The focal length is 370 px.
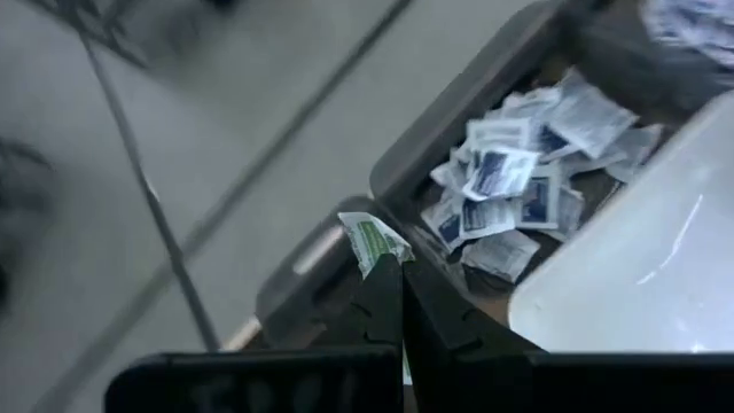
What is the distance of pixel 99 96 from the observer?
267.2 centimetres

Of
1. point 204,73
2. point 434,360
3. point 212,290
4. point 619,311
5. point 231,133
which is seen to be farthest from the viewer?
point 204,73

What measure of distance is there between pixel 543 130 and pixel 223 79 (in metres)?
2.115

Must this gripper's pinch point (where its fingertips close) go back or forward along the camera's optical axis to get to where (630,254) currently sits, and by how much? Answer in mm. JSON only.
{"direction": "forward", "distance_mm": 101}

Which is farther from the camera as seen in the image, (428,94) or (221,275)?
(221,275)

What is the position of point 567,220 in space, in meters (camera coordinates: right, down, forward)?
(0.152, 0.008, 0.284)

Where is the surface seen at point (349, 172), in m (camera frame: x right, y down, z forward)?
(-0.083, -0.151, 1.473)

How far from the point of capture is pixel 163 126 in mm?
2201

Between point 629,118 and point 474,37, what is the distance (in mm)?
1272

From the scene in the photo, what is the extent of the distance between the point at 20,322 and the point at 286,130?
2198 millimetres

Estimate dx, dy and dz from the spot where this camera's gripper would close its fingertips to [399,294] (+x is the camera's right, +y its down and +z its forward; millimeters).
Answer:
(-4, -1, -27)

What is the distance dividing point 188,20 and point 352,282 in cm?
272.1

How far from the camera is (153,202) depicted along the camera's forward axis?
2.025 meters

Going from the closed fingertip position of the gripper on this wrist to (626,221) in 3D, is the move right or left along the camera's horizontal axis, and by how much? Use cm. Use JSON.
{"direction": "right", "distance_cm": 13.8}

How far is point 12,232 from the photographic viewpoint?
2.658 m

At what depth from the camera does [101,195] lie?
2297 mm

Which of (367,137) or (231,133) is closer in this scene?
(367,137)

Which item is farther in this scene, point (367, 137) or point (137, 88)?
point (137, 88)

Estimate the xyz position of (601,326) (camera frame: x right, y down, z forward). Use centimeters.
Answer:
(13.0, 6.5, 20.7)

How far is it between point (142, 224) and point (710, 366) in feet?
7.713

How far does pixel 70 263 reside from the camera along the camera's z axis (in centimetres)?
224.3

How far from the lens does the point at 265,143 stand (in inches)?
68.70

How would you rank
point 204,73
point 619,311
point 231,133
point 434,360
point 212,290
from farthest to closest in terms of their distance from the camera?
point 204,73, point 231,133, point 212,290, point 619,311, point 434,360

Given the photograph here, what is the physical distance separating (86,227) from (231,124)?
4.020 ft

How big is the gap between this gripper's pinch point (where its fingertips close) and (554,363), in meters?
0.075

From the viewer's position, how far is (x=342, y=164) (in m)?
1.499

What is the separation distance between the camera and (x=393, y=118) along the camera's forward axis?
145.3cm
